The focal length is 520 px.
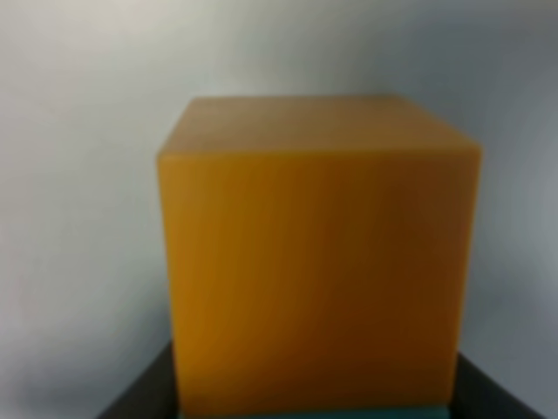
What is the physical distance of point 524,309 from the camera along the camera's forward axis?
0.141m

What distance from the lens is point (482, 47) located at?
0.114 m

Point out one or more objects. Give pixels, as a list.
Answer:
- teal-green cube (349, 415)
- orange cube (318, 254)

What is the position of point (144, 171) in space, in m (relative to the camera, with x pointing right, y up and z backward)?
(-0.030, 0.009, -0.118)

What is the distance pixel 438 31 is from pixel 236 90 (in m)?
0.044

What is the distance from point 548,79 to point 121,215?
0.331ft

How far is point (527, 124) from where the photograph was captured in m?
0.121

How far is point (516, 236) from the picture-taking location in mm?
132

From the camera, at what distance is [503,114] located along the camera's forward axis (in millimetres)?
120

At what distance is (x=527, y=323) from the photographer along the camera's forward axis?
142mm

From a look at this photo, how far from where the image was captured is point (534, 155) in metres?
0.125

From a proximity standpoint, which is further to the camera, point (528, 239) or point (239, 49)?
point (528, 239)

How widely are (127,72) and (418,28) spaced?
0.062 m

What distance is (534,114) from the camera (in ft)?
0.396

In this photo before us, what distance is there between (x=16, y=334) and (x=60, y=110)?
0.058m

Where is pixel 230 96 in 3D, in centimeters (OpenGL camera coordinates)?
(-1.0, 2.5, -11.5)

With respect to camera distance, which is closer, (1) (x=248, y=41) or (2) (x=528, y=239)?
(1) (x=248, y=41)
